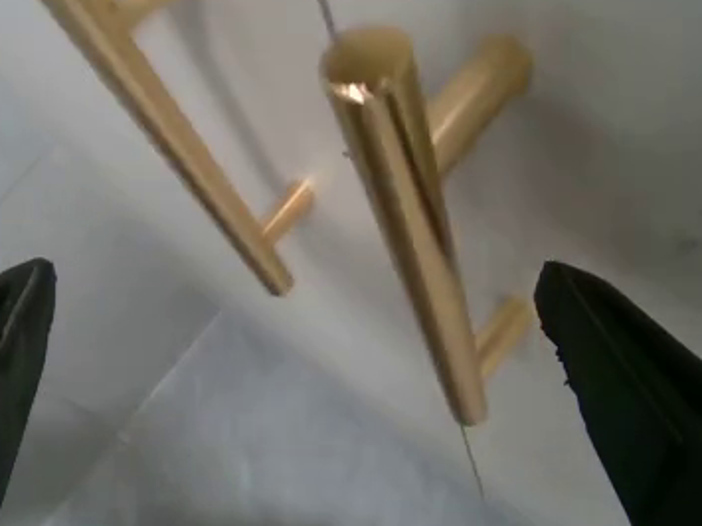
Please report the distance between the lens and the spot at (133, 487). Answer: About 88.9 cm.
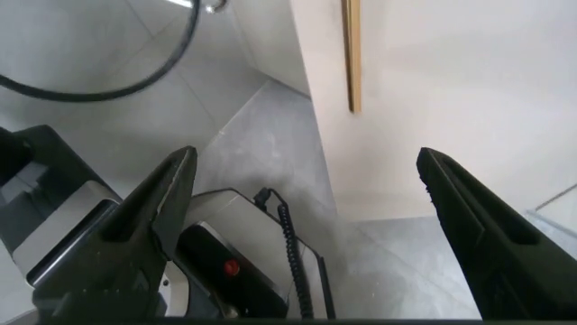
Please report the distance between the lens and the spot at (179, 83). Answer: About 84.2 cm.
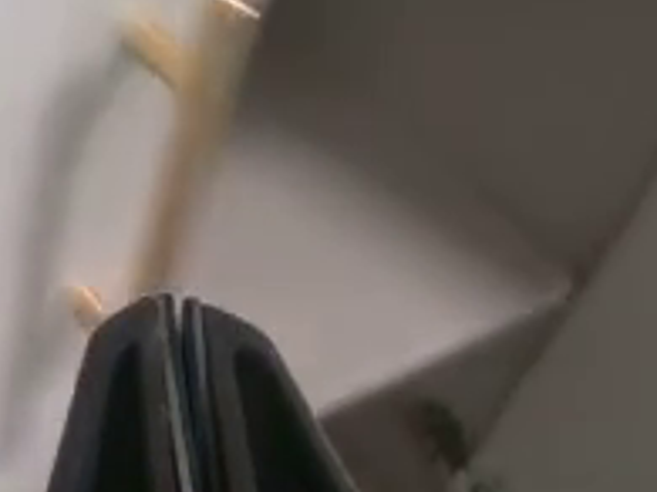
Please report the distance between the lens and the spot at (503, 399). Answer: About 81.8 cm.
